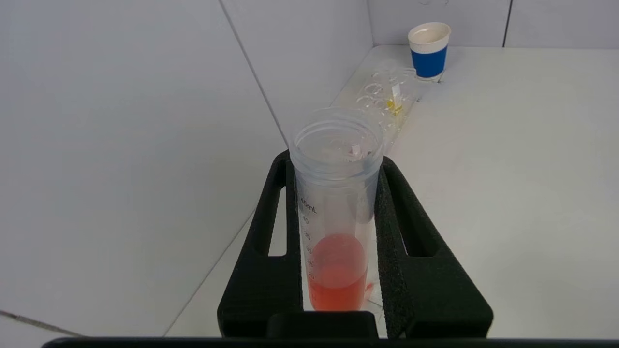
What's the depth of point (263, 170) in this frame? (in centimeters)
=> 56.5 centimeters.
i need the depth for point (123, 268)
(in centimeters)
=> 38.5 centimeters.
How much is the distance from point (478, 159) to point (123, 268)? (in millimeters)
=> 533 millimeters.
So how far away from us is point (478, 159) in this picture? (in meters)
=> 0.494 meters.
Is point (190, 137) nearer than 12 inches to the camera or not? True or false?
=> False.
